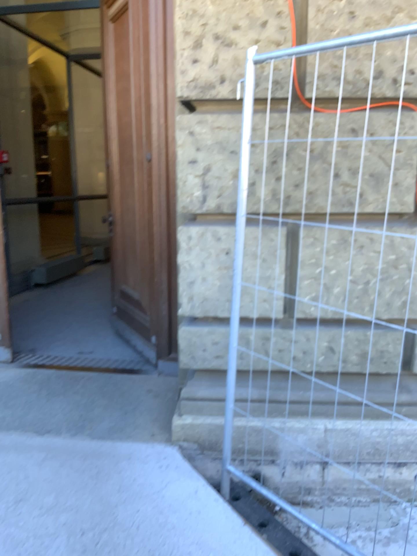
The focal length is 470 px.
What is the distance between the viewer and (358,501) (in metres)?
2.33

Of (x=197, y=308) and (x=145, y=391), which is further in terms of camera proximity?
(x=145, y=391)

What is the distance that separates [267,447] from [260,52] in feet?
6.19

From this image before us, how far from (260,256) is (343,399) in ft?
2.77

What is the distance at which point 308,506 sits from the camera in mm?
2295

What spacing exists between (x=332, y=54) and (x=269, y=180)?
0.60 metres

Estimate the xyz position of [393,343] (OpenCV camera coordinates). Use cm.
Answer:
(91, 33, 231)

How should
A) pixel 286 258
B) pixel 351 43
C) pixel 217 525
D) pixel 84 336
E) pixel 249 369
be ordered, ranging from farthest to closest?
pixel 84 336, pixel 249 369, pixel 286 258, pixel 217 525, pixel 351 43

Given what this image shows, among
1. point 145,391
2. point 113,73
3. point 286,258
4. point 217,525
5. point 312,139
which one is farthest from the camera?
point 113,73

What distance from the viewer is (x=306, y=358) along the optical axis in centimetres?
234

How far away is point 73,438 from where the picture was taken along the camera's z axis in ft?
8.05

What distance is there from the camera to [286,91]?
2.08m

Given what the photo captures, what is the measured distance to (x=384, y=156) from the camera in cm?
212

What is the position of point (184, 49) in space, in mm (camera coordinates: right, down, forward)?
(-110, -1006, 2080)

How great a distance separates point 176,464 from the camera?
224 cm

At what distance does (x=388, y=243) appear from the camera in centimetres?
219

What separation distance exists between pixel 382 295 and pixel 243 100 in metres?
1.12

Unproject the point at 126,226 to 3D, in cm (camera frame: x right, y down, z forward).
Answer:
(-67, -41, 378)

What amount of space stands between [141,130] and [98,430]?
192cm

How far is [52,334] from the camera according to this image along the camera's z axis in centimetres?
422

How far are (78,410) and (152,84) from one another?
2033 millimetres

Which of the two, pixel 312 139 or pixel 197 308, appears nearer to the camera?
pixel 312 139
